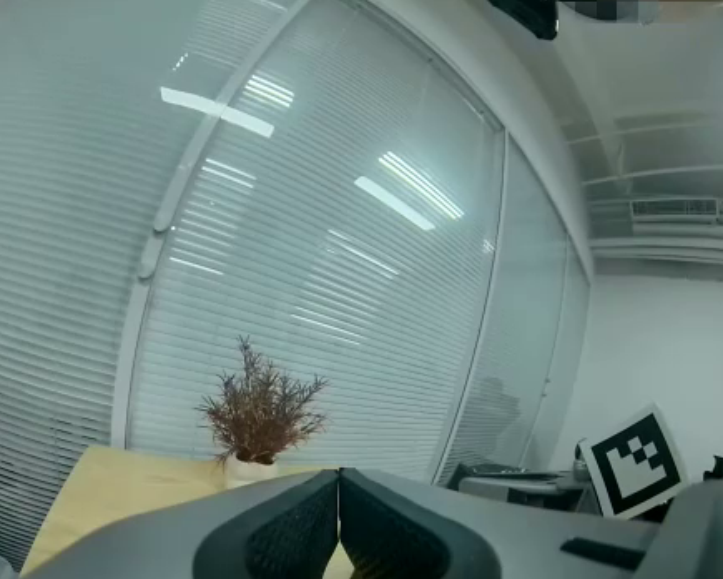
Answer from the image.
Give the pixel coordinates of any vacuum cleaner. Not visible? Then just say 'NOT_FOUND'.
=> NOT_FOUND
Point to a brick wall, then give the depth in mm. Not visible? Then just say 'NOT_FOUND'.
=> NOT_FOUND
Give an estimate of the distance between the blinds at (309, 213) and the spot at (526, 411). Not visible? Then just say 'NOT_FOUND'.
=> Around 1700 millimetres
